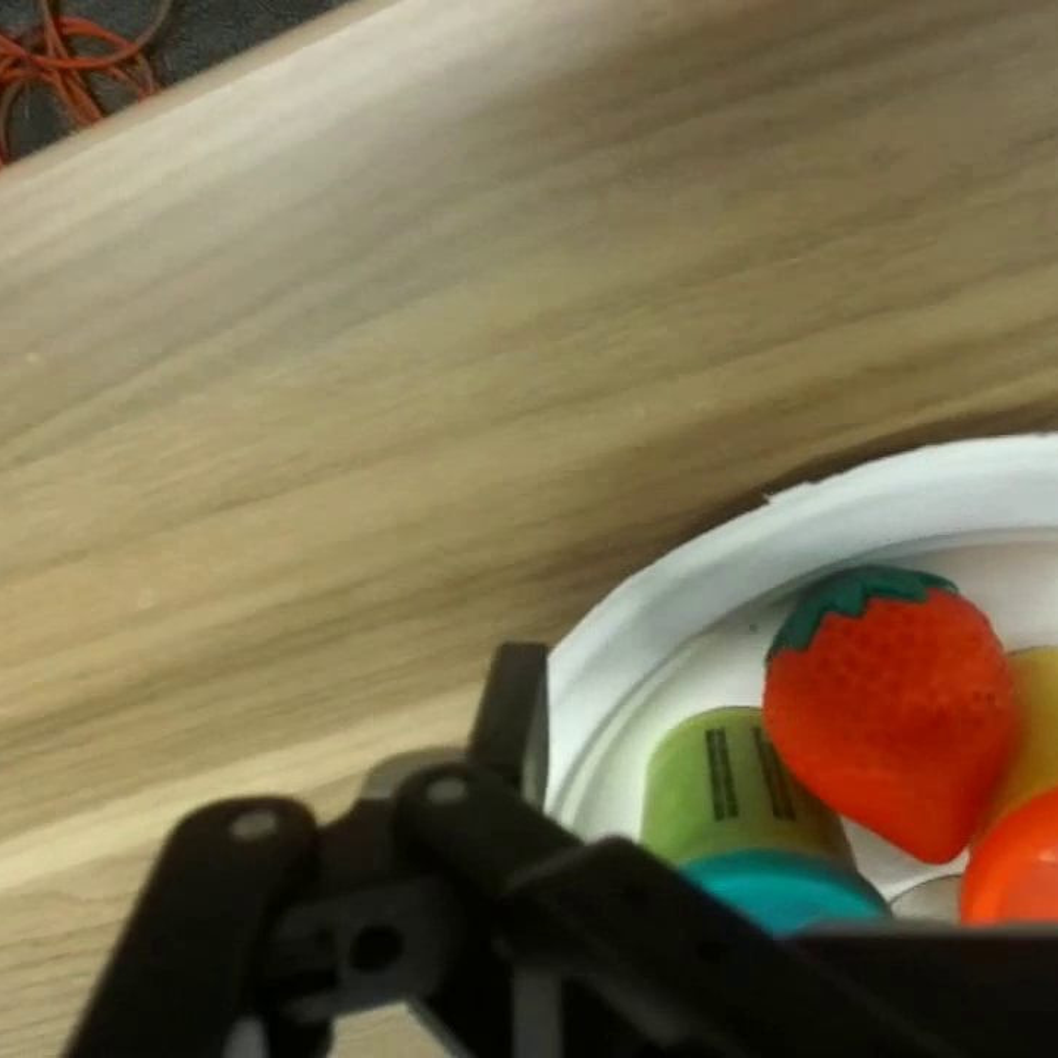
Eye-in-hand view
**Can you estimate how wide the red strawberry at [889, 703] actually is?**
approx. 4.3 centimetres

